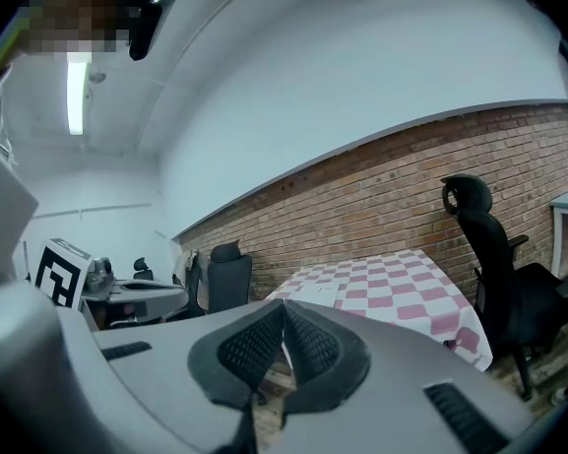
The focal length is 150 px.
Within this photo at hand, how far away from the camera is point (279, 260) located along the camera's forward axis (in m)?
1.231

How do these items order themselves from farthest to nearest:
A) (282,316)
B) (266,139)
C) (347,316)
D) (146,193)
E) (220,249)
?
(146,193) → (220,249) → (266,139) → (282,316) → (347,316)

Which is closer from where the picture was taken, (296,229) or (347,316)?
(347,316)

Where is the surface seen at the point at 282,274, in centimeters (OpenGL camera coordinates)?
(-1.7, -40.3, -123.7)

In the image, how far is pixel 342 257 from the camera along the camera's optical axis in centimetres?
95.6

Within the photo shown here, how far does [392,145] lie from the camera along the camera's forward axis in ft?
2.294

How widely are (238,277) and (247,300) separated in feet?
0.646

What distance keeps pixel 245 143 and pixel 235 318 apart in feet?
4.185

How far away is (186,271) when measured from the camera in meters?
1.471

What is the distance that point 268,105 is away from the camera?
931mm

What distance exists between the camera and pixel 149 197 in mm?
2092

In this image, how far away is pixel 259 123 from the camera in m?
0.991

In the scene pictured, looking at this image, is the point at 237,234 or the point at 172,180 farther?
the point at 172,180

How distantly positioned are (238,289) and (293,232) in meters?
0.605

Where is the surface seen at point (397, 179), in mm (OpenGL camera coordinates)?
(657, 273, -722)

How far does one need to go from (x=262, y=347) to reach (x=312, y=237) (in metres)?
1.004

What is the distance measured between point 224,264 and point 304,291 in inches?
31.66

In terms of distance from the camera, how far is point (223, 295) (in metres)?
1.112

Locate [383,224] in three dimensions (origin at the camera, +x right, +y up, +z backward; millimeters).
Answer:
(596, 17, -798)

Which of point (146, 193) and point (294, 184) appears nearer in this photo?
point (294, 184)

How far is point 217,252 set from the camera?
124.7cm

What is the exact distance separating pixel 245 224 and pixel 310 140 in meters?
0.914

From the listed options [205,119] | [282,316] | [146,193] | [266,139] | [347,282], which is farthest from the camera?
[146,193]
